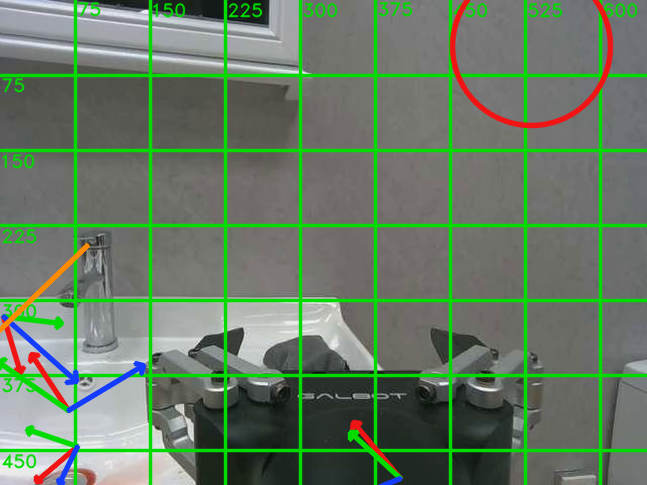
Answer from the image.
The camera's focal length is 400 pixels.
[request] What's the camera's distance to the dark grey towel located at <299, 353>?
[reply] About 522 millimeters.
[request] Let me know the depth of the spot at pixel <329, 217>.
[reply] That's 734 millimeters.
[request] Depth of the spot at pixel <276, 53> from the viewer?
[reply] Close to 579 millimeters.
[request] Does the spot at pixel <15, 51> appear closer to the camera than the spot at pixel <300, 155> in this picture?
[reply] Yes.
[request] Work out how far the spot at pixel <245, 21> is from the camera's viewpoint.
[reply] Depth: 598 millimeters.
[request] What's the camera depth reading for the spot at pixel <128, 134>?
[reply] Somewhere near 657 millimeters.
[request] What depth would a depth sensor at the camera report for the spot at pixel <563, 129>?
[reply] 800 millimeters or so.
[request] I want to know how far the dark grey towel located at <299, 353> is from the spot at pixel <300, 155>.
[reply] 360 millimeters or so.
